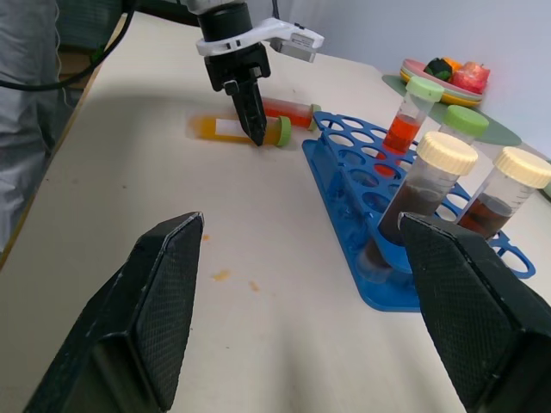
the spot at 258,113 depth (inches) = 14.1
additional distance the spot at 185,337 beyond the spot at 544,340 (inches) = 1.0
farther of the spot at 284,268 and the spot at 209,35 = spot at 209,35
the spot at 64,173-the spot at 245,161 closer to camera = spot at 64,173
estimated 3D distance, the spot at 185,337 to the spot at 64,173 (inches) = 10.0
